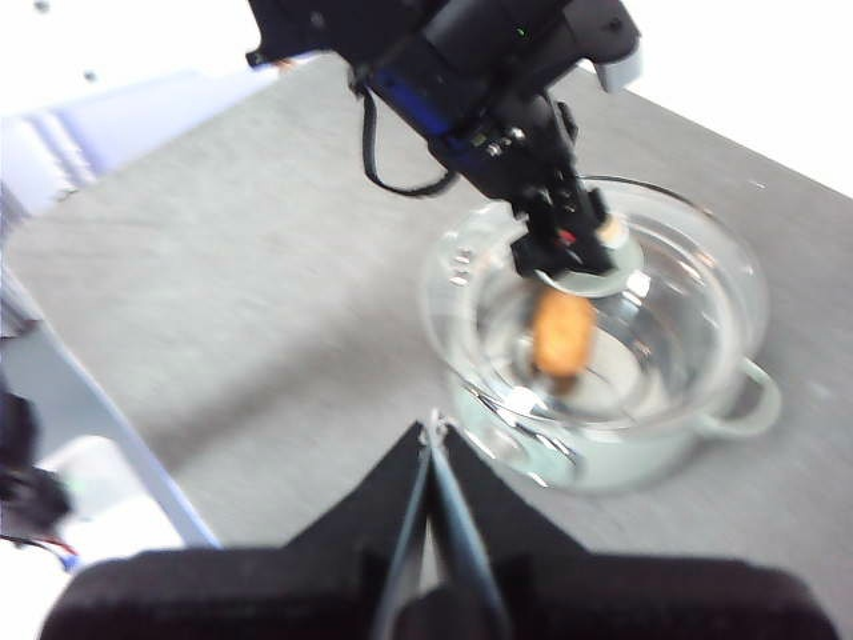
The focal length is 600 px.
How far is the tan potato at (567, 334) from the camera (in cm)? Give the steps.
Physical span ≈ 5.1 cm
Endpoints: (533, 329), (591, 339)
Span in the image = √((591 - 533)² + (339 - 329)²) = 59 px
Distance = focal length · physical span / span in the image = 600 · 5.1 / 59 = 51.9 cm
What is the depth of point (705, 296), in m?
0.51
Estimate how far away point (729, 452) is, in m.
0.57
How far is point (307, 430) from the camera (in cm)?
59.7
